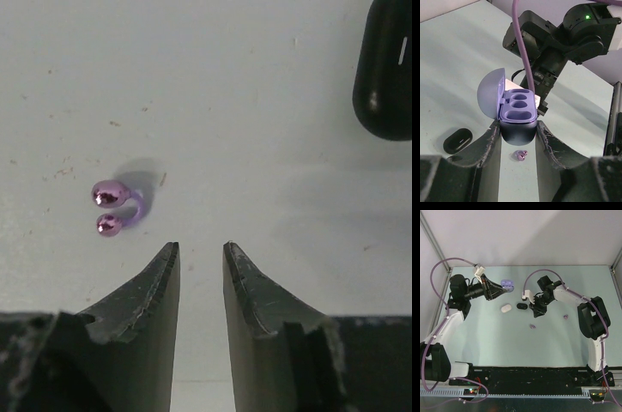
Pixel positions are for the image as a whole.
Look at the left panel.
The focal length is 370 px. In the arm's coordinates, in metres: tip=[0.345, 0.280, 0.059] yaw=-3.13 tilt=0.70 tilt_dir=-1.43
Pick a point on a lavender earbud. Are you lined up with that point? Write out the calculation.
Lavender earbud: at (110, 190)
Going straight down, the gripper lands at: (210, 223)
Offset right in the picture ≈ -0.050 m
Offset up in the picture ≈ 0.018 m
Picture right, in the arm's axes = (cos(yaw), sin(yaw)) = (cos(-3.13), sin(-3.13)) = (-1.000, -0.012)
Picture up, in the arm's axes = (-sin(yaw), cos(yaw)) = (0.012, -1.000)
Move = offset right × picture right + offset up × picture up = -0.050 × (-1.000, -0.012) + 0.018 × (0.012, -1.000) = (0.050, -0.017) m
New position = tip + move = (0.345, 0.280) + (0.050, -0.017) = (0.395, 0.263) m
Length of the move = √(0.050² + (-0.017)²) = 0.053 m
Lined up (within 0.02 m)? 0.053 ≥ 0.02, so no
